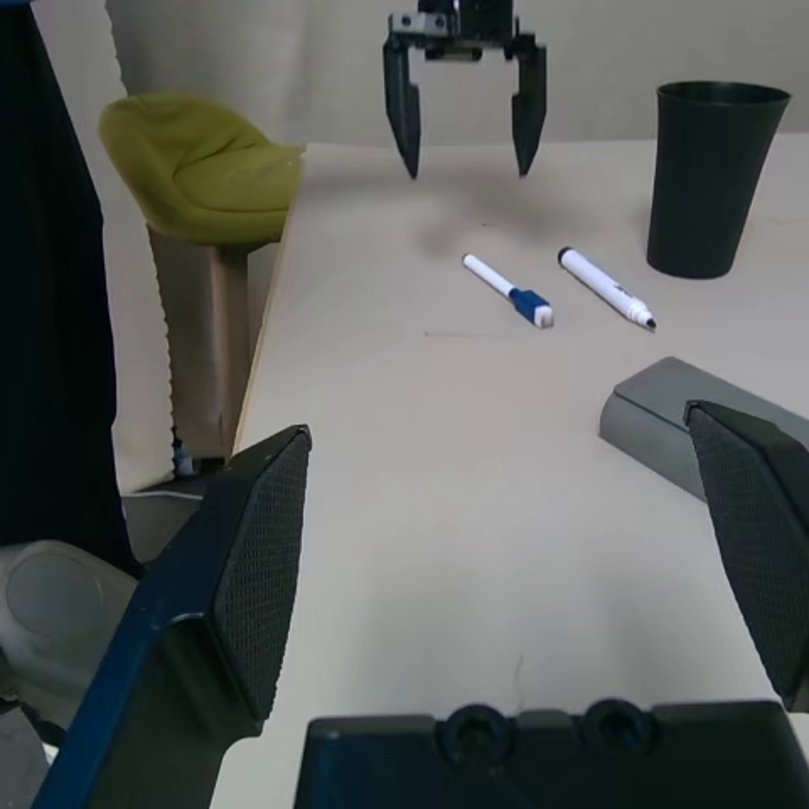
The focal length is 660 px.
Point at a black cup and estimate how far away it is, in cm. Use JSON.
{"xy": [718, 125], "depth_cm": 40.5}
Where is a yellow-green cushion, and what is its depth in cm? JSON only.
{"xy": [209, 181], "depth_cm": 92.4}
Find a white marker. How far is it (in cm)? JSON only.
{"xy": [572, 260], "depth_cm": 48.0}
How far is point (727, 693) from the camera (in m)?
0.215
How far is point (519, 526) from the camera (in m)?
0.278
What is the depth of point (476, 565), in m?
0.261
